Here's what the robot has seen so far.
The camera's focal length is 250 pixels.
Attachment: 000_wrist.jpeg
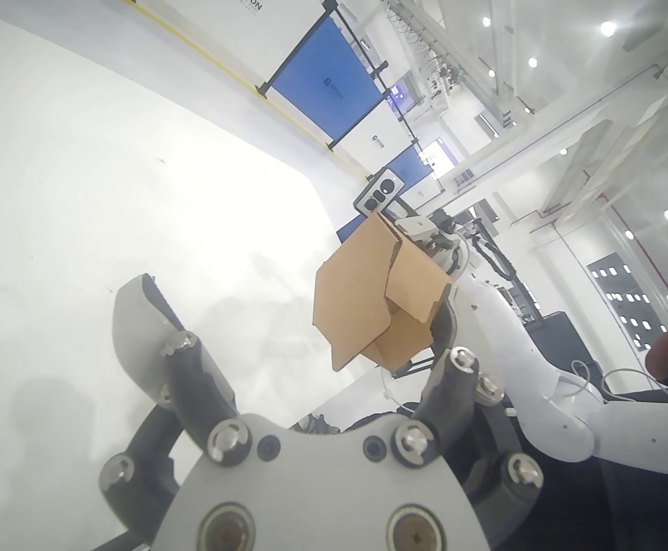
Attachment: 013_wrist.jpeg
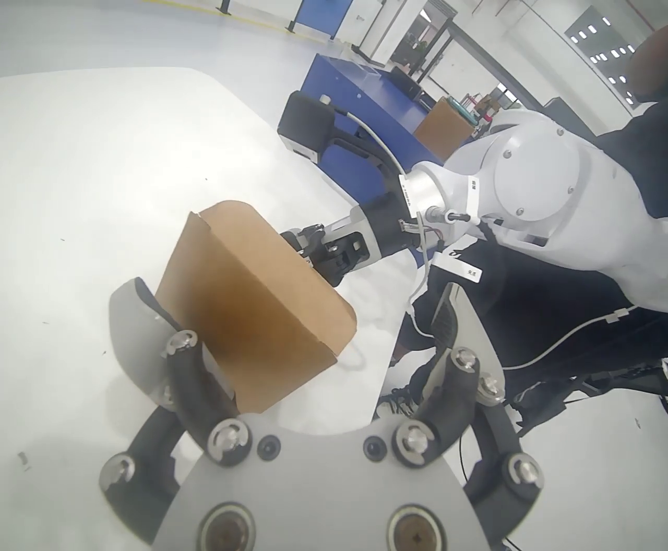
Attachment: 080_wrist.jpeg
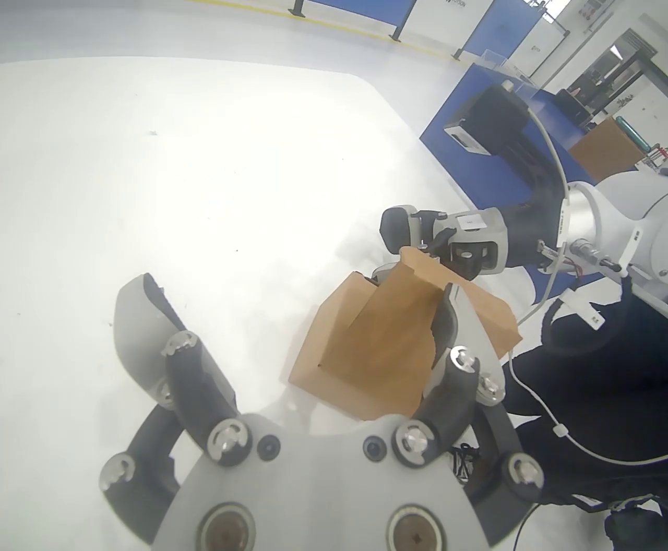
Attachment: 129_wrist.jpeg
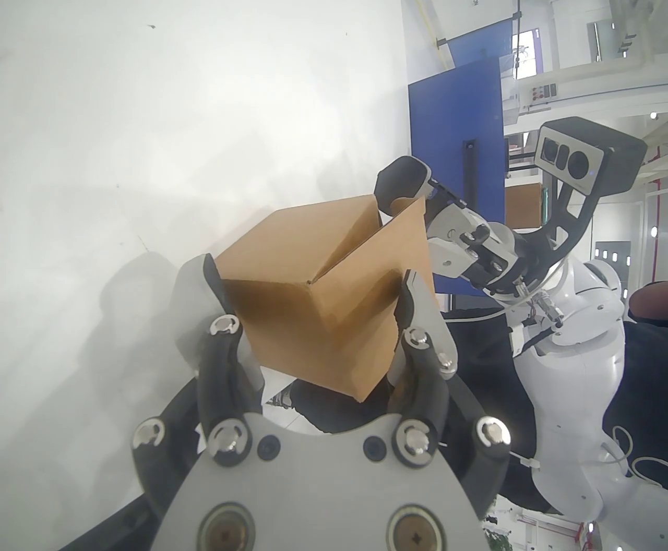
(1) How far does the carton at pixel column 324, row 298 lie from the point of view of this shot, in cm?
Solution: Somewhere near 10 cm.
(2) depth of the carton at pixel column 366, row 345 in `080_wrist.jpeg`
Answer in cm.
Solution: Looks like 15 cm.
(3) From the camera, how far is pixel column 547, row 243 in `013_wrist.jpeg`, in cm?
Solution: Around 22 cm.
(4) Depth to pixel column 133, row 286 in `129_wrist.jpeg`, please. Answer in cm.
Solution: Roughly 11 cm.
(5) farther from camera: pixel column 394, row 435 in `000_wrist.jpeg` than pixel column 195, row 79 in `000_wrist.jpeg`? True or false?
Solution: False
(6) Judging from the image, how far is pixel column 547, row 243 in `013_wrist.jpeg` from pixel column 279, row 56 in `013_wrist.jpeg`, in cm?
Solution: My estimate is 381 cm.
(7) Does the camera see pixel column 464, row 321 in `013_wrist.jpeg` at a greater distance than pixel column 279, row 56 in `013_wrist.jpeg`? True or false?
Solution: False
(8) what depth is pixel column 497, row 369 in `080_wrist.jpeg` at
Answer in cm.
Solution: I'd estimate 8 cm.
